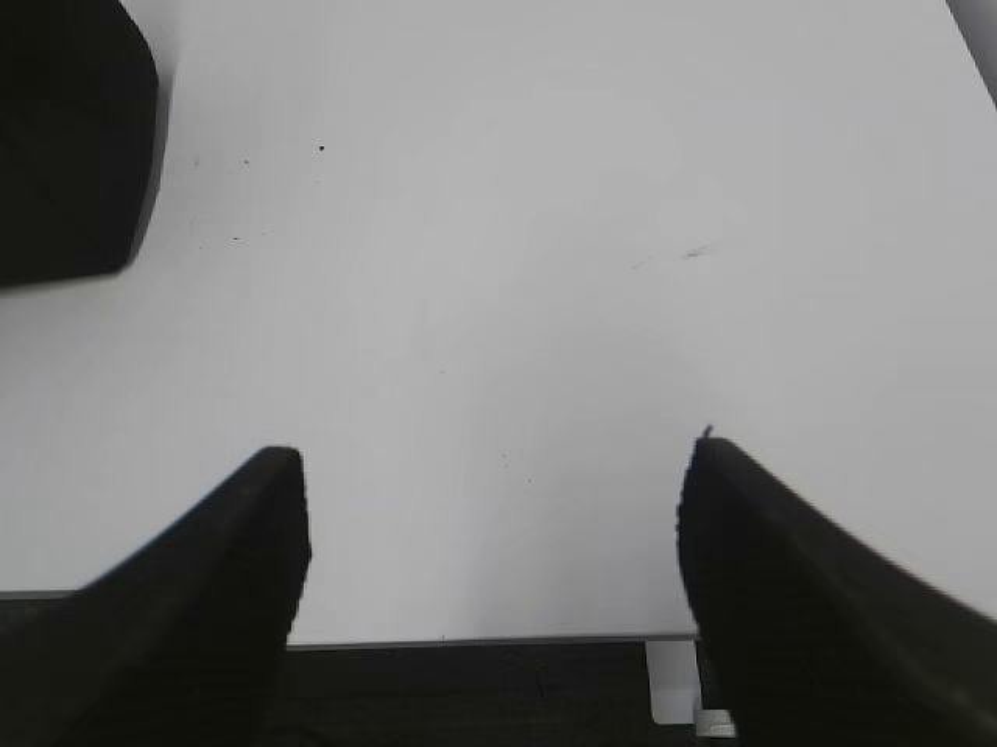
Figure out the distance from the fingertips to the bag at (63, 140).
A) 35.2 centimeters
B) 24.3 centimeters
A)
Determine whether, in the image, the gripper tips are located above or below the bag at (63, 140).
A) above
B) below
B)
